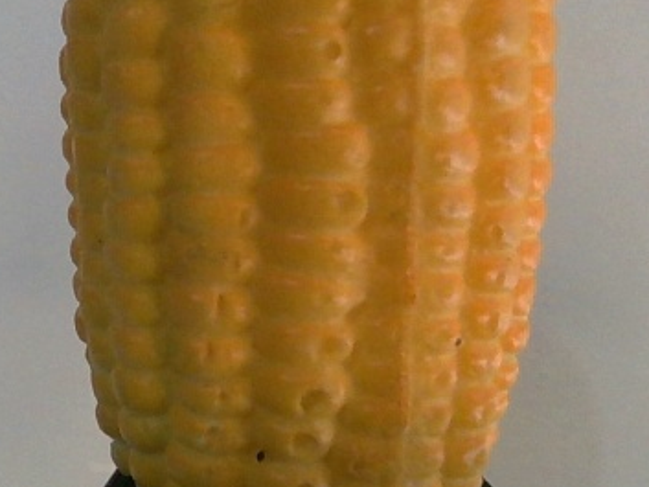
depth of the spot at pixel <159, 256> Around 6.3 centimeters.
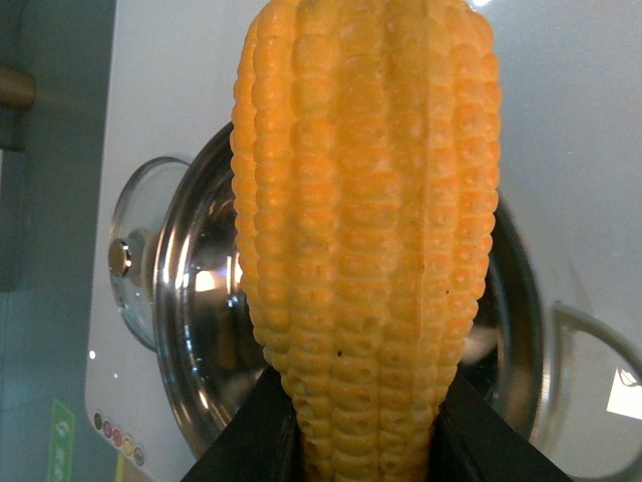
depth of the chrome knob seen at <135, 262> Around 43.4 centimeters.
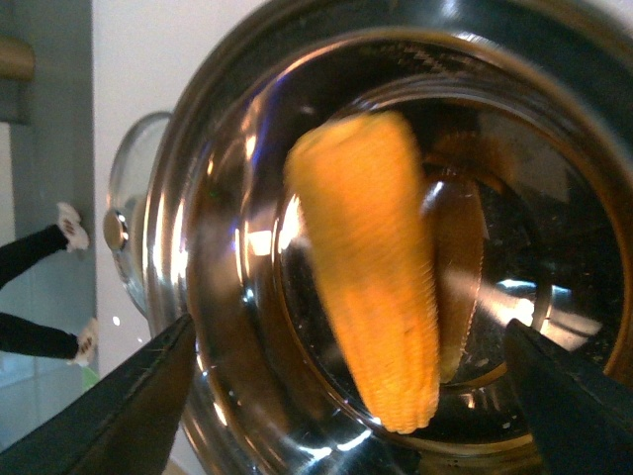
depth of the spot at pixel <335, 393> Around 24.8 centimeters.
